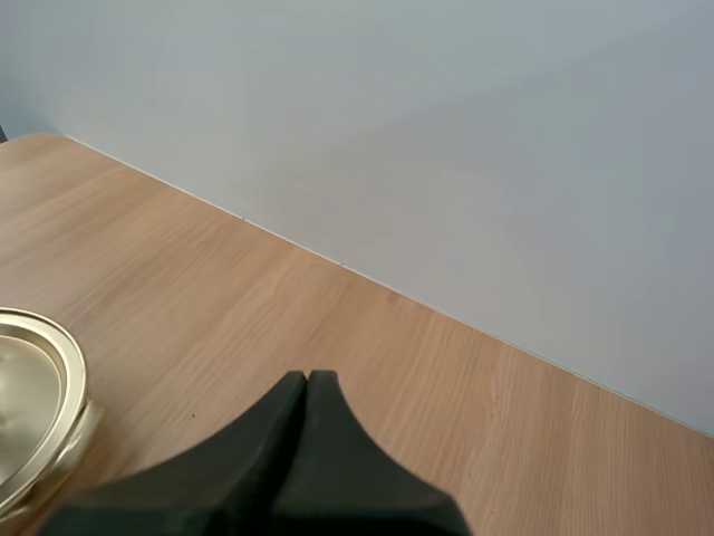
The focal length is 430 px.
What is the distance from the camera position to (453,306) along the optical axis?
0.475m

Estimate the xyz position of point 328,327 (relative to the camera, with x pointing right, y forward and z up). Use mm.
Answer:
(-32, 447, -57)

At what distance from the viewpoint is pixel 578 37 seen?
28.1 cm

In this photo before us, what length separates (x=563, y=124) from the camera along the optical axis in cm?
31.6

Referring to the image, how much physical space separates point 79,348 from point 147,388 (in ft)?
0.272

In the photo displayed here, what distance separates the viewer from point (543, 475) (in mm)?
374

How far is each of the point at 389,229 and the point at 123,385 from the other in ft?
0.933

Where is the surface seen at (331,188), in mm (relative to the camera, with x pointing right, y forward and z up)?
(-29, 450, 88)

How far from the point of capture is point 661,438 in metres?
0.421

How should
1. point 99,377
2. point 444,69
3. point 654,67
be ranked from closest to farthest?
point 654,67 → point 444,69 → point 99,377

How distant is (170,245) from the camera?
490 millimetres

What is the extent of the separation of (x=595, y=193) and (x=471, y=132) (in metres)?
0.108

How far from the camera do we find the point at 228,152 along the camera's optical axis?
1.586ft

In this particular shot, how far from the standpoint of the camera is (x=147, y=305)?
16.81 inches

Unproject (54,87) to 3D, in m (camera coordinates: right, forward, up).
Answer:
(-0.390, 0.547, 0.236)

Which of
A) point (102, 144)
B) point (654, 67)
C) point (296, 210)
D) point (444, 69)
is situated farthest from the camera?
point (102, 144)

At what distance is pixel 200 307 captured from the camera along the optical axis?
43.6 cm

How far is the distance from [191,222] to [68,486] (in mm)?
302

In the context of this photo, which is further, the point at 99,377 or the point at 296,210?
the point at 296,210

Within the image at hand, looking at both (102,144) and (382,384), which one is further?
(102,144)

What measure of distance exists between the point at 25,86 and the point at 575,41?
2.174 feet

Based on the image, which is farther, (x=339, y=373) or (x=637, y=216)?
(x=339, y=373)

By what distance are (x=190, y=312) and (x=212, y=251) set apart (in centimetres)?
8.9
